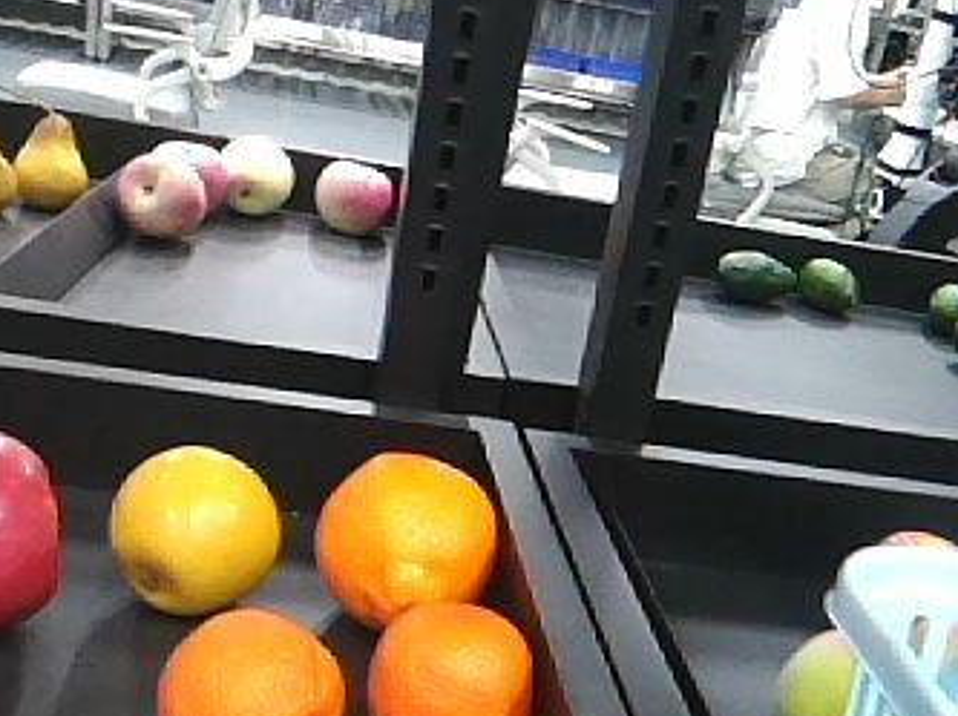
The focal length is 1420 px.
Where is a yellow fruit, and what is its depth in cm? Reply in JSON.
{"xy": [194, 521], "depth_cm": 68.6}
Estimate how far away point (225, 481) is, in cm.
70.1
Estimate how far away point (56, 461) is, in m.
0.84
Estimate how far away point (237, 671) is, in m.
0.57
